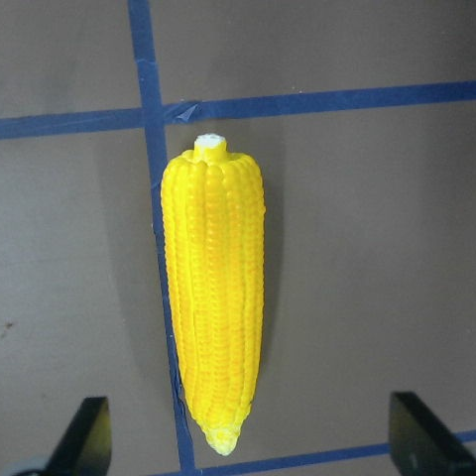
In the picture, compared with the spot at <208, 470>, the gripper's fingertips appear higher.
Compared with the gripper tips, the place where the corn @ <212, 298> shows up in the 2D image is higher.
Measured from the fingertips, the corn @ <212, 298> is 0.065 meters away.
